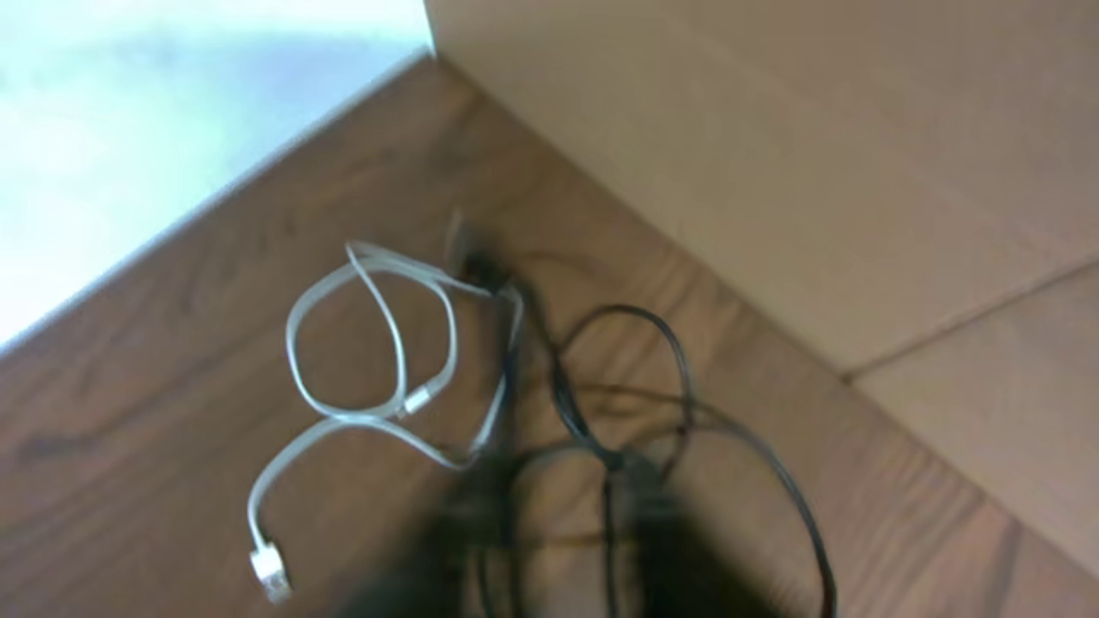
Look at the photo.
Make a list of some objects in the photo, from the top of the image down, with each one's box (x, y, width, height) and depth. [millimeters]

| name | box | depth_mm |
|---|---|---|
| white usb cable | [247, 242, 258, 361] | 396 |
| black cable | [512, 278, 111, 192] | 363 |
| black cable | [560, 304, 135, 177] | 366 |
| black cable | [483, 314, 42, 304] | 366 |
| black cable | [580, 385, 258, 233] | 357 |

